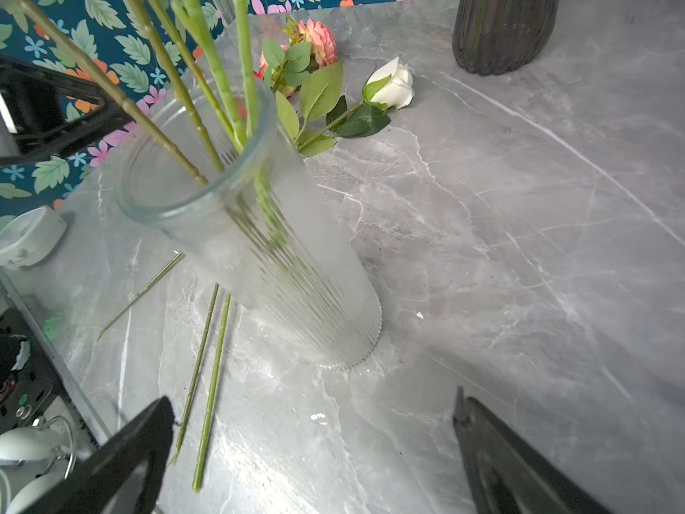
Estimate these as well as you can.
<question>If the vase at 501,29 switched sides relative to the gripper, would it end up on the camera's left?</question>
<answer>yes</answer>
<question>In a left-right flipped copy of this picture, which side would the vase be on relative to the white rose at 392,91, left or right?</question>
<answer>left</answer>
